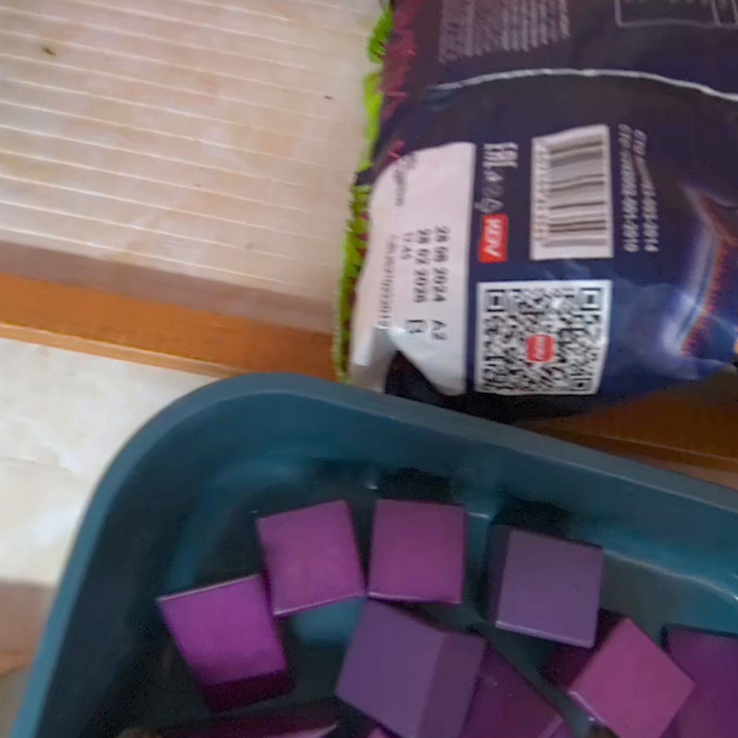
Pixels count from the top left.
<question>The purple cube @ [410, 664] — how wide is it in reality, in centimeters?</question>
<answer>4.0 centimeters</answer>
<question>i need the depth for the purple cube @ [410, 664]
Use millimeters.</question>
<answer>177 millimeters</answer>
